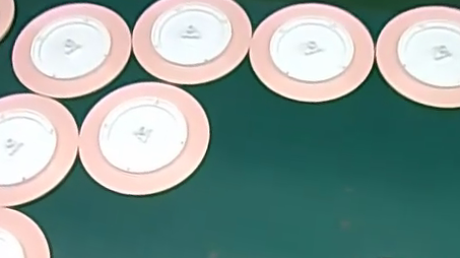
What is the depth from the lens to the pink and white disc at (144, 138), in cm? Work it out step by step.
Edges: (79, 138), (209, 138)
Real size across the view ≈ 10.4 cm
Size in pixels = 209 − 79 = 130 px
Focal length ≈ 620 px
Distance = focal length × real size ÷ size in pixels = 620 × 10.4 ÷ 130 = 49.6 cm
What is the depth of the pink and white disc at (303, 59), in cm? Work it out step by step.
Edges: (248, 52), (374, 52)
Real size across the view ≈ 10.6 cm
Size in pixels = 374 − 248 = 126 px
Distance = focal length × real size ÷ size in pixels = 620 × 10.6 ÷ 126 = 52.2 cm
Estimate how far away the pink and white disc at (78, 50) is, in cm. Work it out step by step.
Edges: (12, 50), (131, 50)
Real size across the view ≈ 10.3 cm
Size in pixels = 131 − 12 = 119 px
Distance = focal length × real size ÷ size in pixels = 620 × 10.3 ÷ 119 = 53.7 cm
